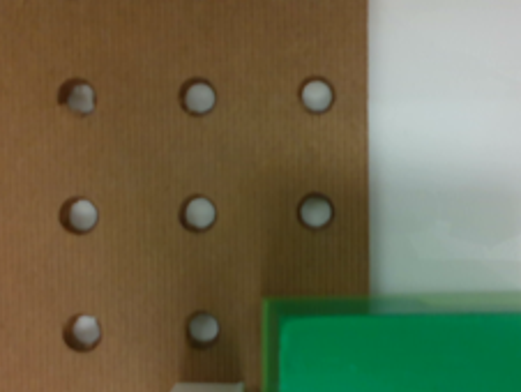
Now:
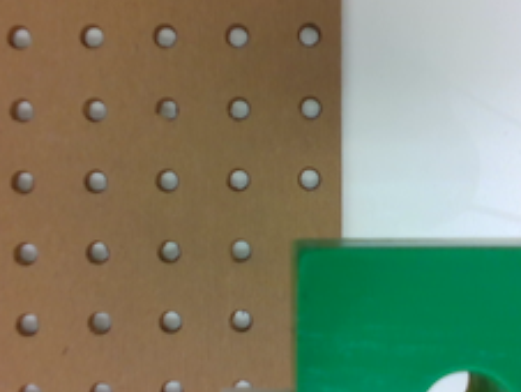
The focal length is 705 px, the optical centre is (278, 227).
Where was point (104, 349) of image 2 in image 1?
out of view
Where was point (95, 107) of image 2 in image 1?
out of view
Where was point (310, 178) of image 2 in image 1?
[316, 210]
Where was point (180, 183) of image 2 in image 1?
[101, 219]
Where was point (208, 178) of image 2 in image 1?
[148, 211]
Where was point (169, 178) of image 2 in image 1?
[83, 211]
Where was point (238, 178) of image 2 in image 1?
[198, 211]
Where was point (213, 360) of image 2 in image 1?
out of view
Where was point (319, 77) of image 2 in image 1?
[331, 42]
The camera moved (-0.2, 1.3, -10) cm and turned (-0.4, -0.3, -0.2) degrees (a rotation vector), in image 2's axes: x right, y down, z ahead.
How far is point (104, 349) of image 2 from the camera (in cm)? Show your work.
Match in image 1: out of view, so can't triangulate
Estimated depth ≈ 25.5 cm
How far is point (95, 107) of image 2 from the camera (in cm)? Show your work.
Match in image 1: out of view, so can't triangulate
Estimated depth ≈ 25.3 cm
